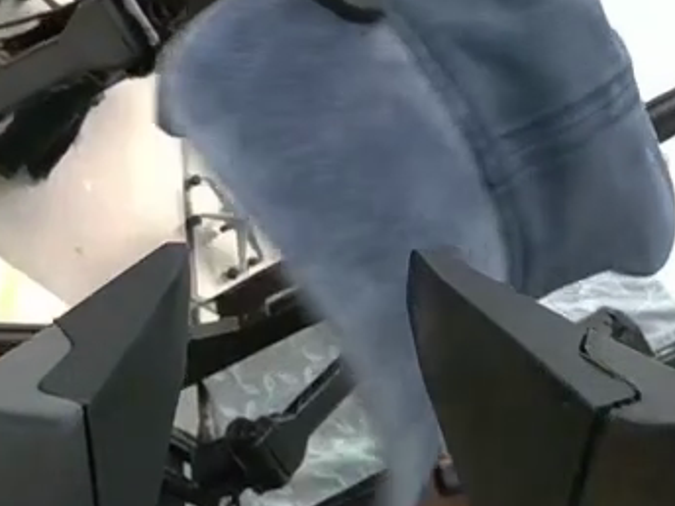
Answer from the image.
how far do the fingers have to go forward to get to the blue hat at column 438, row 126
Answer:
7.4 cm
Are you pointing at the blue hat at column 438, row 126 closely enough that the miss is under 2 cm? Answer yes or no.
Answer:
no
